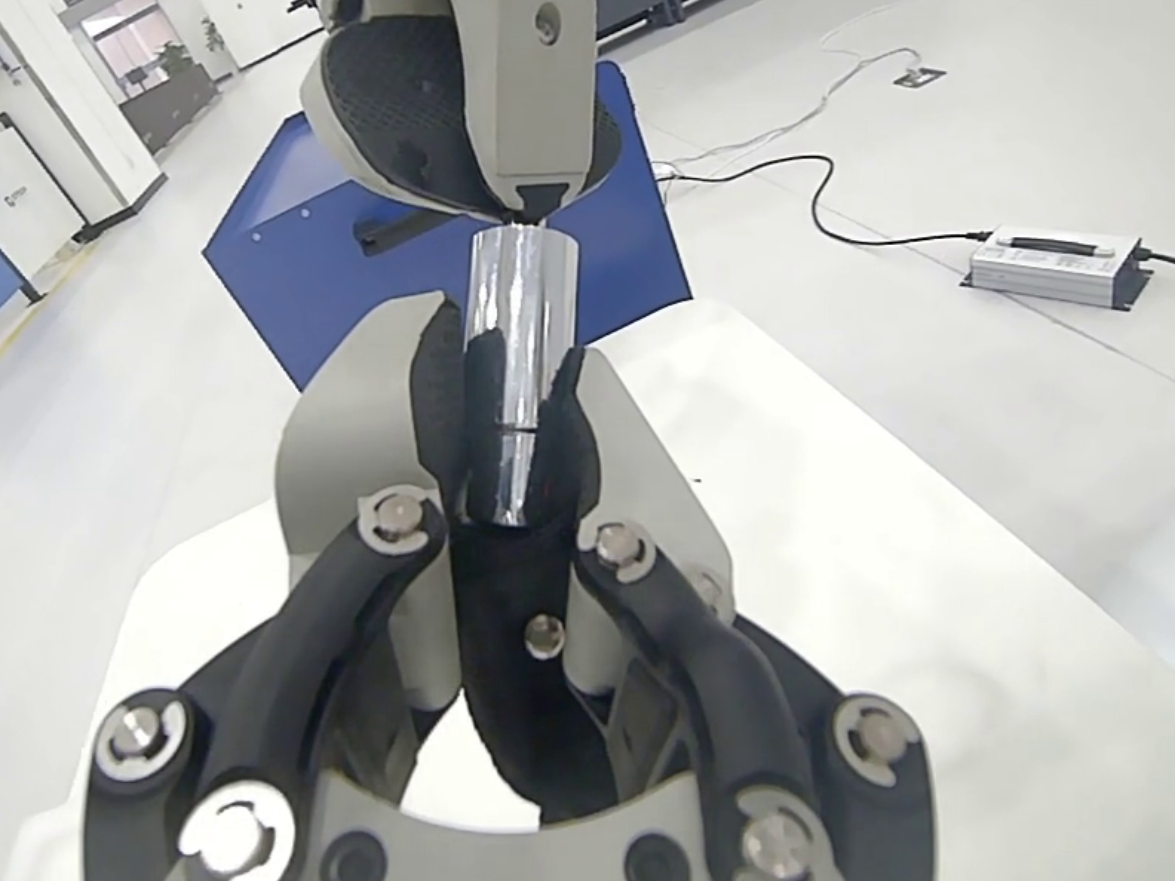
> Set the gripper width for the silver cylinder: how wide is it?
The real-world width of the silver cylinder is close to 1.4 centimetres.
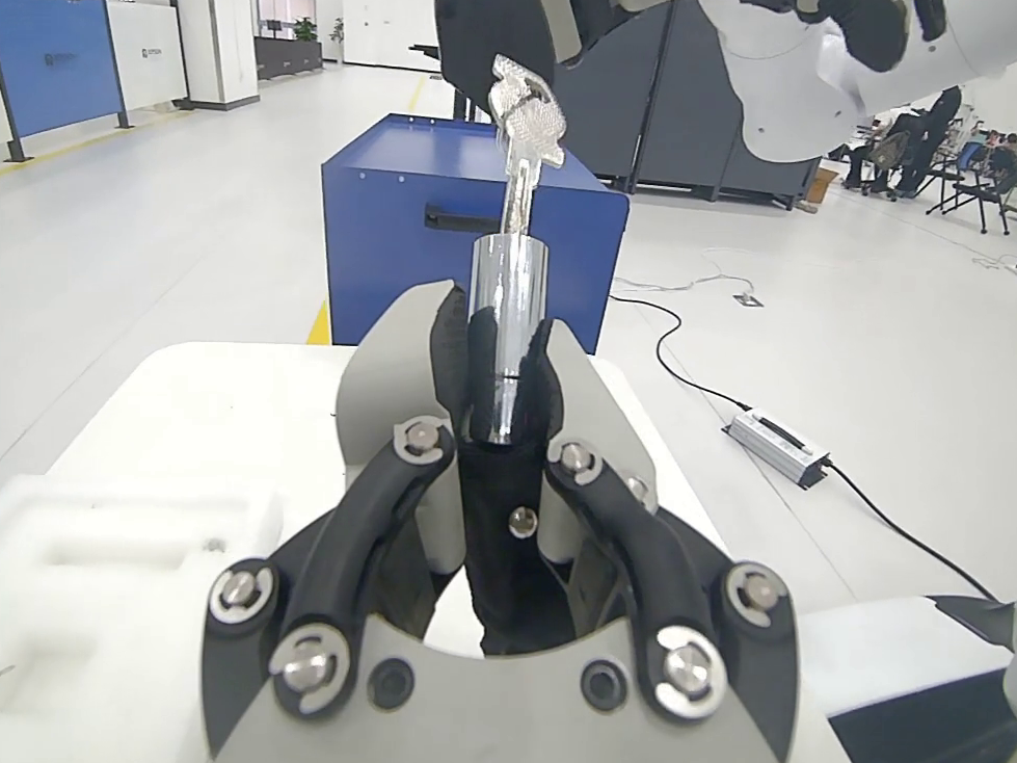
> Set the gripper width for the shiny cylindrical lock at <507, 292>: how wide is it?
The real-world width of the shiny cylindrical lock at <507, 292> is close to 1.5 centimetres.
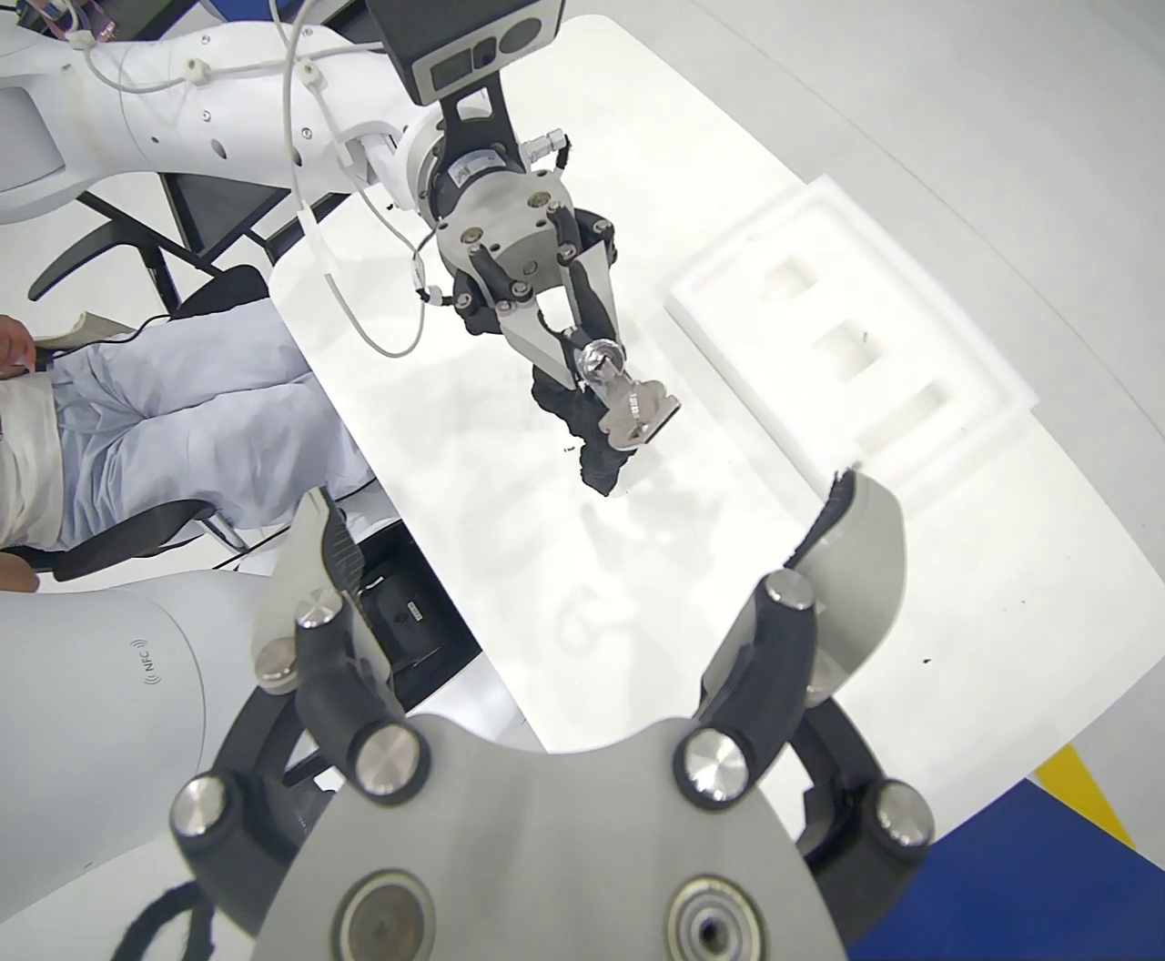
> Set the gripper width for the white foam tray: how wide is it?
The real-world width of the white foam tray is close to 22.0 centimetres.
